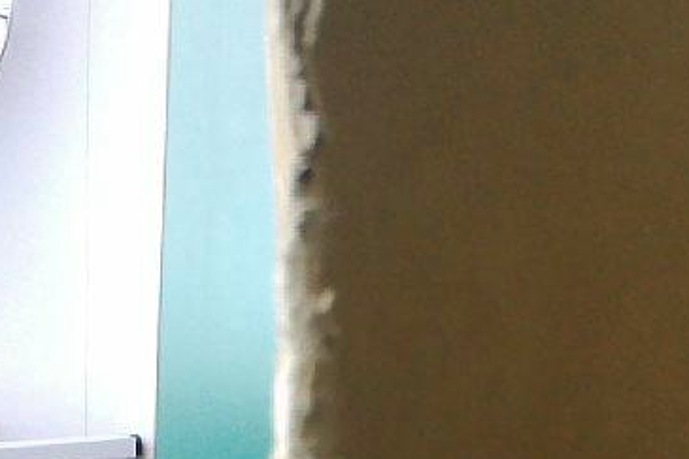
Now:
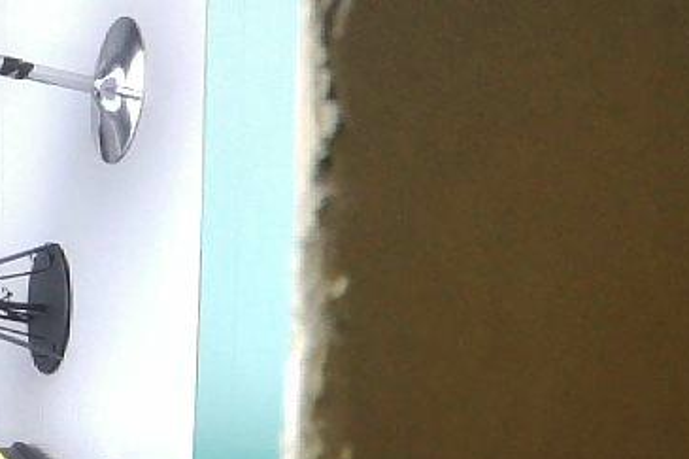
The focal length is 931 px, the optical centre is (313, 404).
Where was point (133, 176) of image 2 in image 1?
[0, 101]
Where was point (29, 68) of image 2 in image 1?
out of view
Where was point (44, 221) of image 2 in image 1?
out of view
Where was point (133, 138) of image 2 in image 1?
[0, 60]
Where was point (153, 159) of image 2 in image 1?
[24, 86]
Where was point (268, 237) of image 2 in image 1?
[252, 255]
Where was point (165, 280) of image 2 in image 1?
[40, 218]
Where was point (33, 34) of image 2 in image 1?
out of view
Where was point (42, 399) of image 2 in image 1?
out of view
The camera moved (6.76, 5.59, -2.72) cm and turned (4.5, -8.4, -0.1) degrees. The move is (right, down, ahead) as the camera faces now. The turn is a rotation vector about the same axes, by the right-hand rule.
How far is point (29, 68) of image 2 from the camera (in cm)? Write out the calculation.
Match in image 1: out of view, so can't triangulate
Depth by eye ≈ 304.6 cm
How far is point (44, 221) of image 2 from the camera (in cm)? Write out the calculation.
Match in image 1: out of view, so can't triangulate
Depth by eye ≈ 344.8 cm
